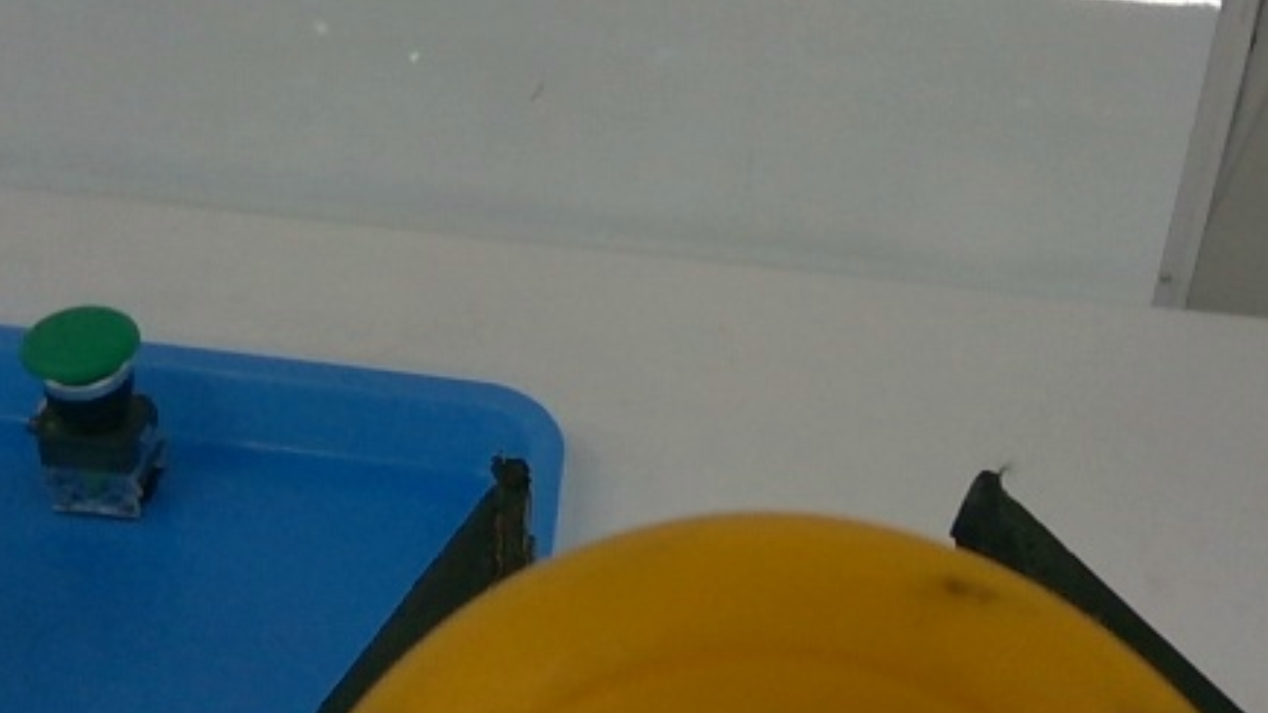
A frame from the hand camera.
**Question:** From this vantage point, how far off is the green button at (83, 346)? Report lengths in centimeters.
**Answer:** 39.8cm

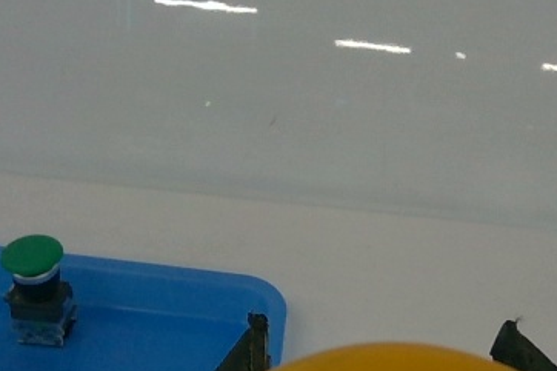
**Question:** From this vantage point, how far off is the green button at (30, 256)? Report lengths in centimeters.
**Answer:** 39.9cm

